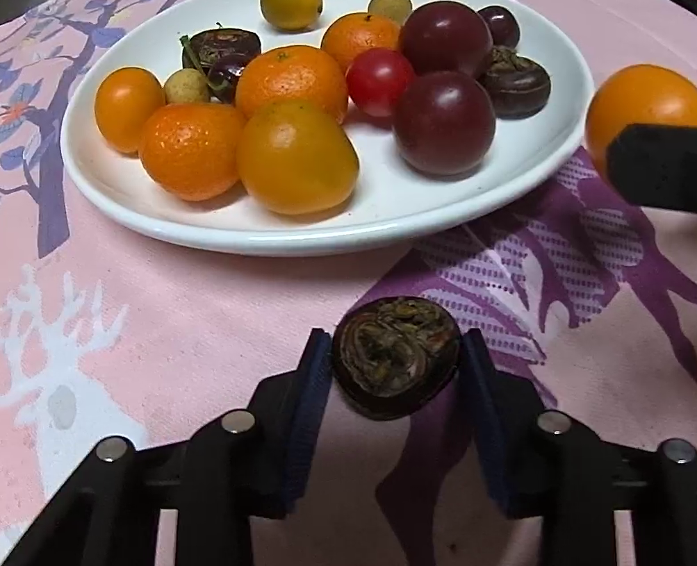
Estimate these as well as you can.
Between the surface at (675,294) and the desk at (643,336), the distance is 2.6 centimeters.
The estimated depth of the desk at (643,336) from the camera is 12.2 centimeters.
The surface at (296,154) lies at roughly 12.4 centimeters from the camera.
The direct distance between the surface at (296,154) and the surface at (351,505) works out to 10.2 centimeters.
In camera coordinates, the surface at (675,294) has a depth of 12.8 centimeters.
